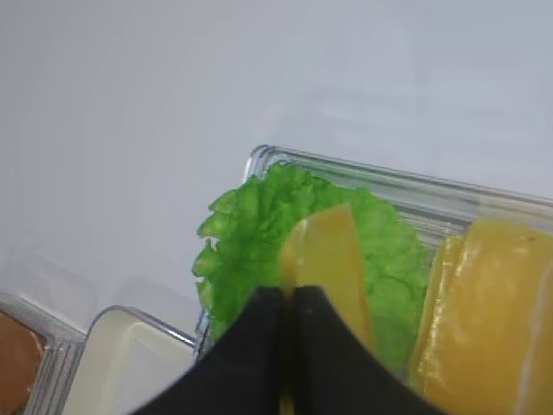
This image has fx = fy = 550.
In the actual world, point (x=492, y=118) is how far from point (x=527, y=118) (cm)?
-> 1.9 cm
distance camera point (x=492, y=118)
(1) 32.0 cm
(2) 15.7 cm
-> 1
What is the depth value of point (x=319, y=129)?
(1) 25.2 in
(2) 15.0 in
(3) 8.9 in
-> 2
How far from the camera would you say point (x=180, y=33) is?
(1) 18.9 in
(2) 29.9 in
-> 1
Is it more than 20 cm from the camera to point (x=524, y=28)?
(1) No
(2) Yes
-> 2
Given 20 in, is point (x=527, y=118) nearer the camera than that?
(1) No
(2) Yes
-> 2
